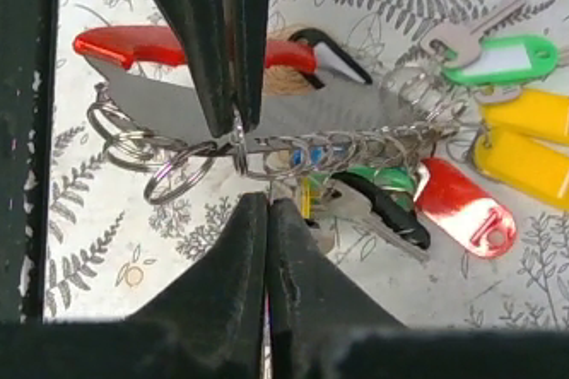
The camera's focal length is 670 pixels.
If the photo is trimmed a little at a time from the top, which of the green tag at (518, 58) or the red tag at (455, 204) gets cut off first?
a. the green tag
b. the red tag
a. the green tag
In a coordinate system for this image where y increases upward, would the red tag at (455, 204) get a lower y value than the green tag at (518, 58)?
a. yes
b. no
a. yes
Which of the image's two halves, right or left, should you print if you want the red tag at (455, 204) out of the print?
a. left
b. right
a. left
